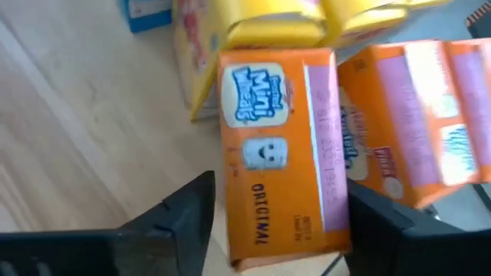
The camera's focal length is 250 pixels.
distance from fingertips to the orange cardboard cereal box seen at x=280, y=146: 1.4in
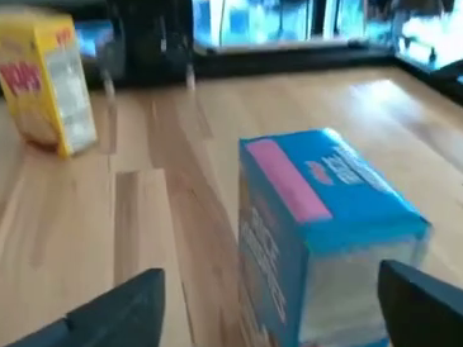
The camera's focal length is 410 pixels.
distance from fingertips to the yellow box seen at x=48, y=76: 13.0in
